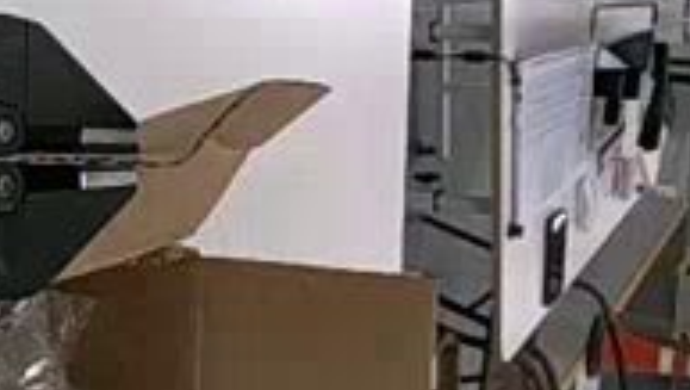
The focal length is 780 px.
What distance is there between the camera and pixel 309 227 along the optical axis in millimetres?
482

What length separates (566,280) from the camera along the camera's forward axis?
1379mm

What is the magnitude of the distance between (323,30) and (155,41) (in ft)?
0.422

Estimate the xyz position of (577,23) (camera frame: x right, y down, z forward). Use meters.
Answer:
(0.387, -0.286, 1.237)

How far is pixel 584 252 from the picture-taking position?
1456 mm

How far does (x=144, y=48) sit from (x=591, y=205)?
3.977 feet

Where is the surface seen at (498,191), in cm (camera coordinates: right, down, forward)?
(21.5, -0.5, 105.7)

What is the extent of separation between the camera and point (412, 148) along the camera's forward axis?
7.676ft

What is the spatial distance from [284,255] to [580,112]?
3.102 feet

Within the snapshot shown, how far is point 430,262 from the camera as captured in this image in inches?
101.74

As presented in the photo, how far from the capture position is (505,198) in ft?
3.470

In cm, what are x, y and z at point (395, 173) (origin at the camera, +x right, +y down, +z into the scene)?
(3.7, -1.6, 55.7)

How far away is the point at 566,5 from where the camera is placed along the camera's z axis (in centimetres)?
118.2

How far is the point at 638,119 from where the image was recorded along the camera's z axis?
1294 mm

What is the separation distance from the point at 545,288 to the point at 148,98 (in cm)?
100.0

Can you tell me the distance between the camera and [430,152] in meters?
2.351
